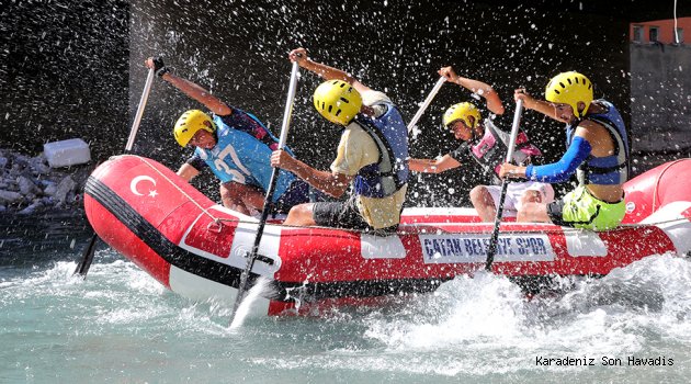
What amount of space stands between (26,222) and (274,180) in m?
5.68

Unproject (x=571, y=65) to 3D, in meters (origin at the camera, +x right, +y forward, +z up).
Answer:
(4.11, 14.47, 2.30)

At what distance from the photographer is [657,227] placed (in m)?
6.07

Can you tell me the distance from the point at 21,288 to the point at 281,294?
2.53m

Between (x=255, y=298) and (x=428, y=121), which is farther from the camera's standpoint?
(x=428, y=121)

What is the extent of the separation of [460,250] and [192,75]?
281 inches

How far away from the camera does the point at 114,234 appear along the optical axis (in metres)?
5.76

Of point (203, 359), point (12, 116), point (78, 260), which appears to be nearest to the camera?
point (203, 359)

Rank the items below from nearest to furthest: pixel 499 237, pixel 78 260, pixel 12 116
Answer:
pixel 499 237 → pixel 78 260 → pixel 12 116

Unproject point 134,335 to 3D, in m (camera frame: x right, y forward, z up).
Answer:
(-1.38, 5.20, -0.93)

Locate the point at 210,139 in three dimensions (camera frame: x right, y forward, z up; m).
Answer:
(-1.10, 6.48, 0.42)

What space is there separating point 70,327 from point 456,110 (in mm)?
3570

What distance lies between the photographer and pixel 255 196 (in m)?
6.65

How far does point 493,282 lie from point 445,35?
844 cm

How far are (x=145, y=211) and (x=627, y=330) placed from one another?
336cm

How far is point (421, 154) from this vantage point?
43.1ft

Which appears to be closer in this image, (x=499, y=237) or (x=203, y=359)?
(x=203, y=359)

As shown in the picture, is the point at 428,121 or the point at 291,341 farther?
the point at 428,121

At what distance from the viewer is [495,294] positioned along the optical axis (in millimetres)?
5410

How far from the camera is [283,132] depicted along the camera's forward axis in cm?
575

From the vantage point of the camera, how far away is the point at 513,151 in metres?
6.41

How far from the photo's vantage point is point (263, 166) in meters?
6.60

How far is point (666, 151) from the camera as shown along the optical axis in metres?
16.4
